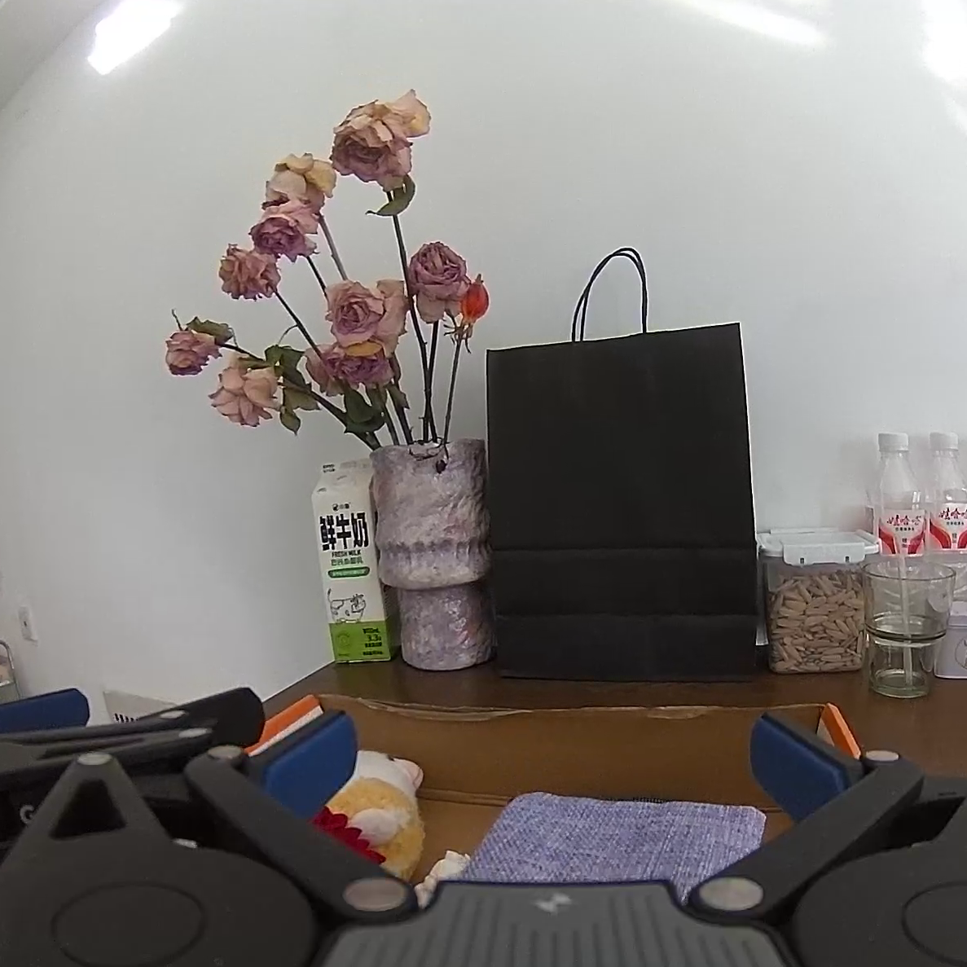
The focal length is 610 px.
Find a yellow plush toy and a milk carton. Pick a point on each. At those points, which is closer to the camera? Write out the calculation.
Yellow plush toy: pixel (380, 802), depth ≈ 27.1 cm
Milk carton: pixel (358, 611), depth ≈ 66.3 cm
Compare the depths: 27.1 < 66.3
Answer: yellow plush toy
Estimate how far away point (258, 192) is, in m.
0.696
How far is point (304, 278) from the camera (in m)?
0.699
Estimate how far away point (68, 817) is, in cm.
5.7
